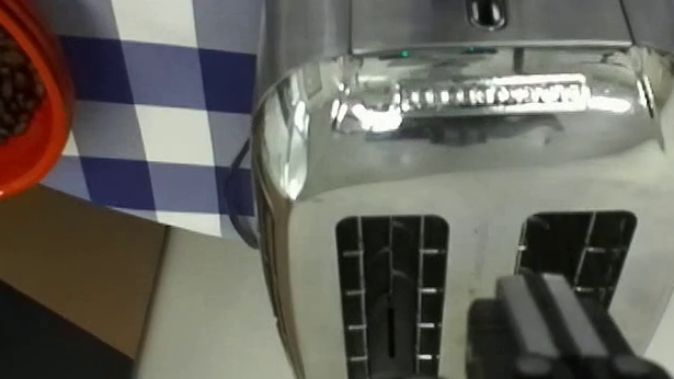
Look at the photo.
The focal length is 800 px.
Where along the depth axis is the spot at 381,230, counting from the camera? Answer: Approx. 25.7cm
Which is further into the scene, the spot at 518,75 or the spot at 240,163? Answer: The spot at 240,163
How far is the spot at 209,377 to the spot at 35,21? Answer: Approx. 59.9cm
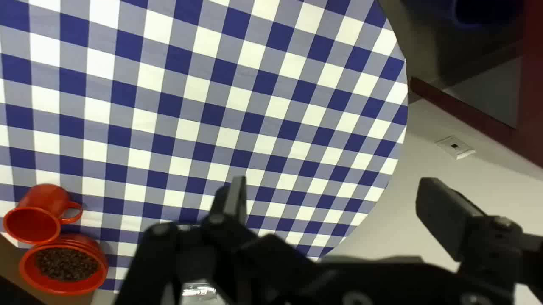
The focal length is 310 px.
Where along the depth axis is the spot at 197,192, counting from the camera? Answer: Approx. 68.4cm
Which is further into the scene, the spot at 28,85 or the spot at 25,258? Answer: The spot at 25,258
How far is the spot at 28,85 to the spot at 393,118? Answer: Approx. 68.8cm
